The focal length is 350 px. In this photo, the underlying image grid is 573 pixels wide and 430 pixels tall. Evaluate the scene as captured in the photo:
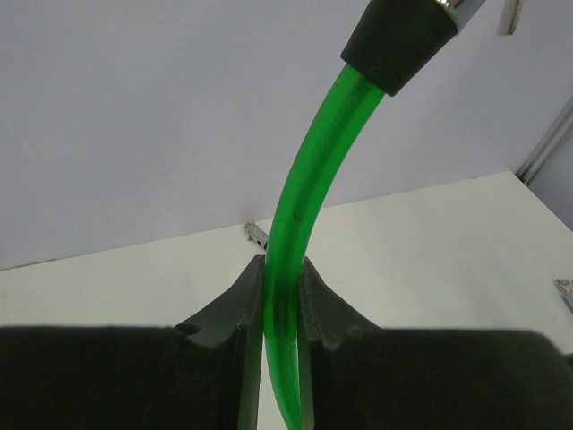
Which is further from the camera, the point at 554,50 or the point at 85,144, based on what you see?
the point at 554,50

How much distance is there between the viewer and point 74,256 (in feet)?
2.08

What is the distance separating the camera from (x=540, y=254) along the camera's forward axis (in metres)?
0.67

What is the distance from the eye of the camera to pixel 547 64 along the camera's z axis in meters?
0.60

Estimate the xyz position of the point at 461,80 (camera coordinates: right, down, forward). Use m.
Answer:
(0.288, -0.233, 0.575)

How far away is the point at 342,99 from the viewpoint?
0.08 metres

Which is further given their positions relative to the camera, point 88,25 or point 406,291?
point 406,291

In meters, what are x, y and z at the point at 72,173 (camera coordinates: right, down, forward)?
(-0.316, -0.068, 0.501)

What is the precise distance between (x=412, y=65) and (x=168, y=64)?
0.42 meters

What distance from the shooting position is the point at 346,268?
63.8 centimetres

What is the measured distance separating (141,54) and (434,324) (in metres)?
0.58

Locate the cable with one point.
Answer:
(308,180)

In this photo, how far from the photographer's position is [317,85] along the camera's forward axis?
19.92 inches

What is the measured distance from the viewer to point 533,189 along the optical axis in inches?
32.95

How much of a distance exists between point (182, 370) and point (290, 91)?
0.51 m

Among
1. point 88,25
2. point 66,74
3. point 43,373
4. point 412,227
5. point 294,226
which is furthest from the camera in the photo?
point 412,227

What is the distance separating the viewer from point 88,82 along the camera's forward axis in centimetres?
41.4

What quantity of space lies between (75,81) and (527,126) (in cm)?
81.3
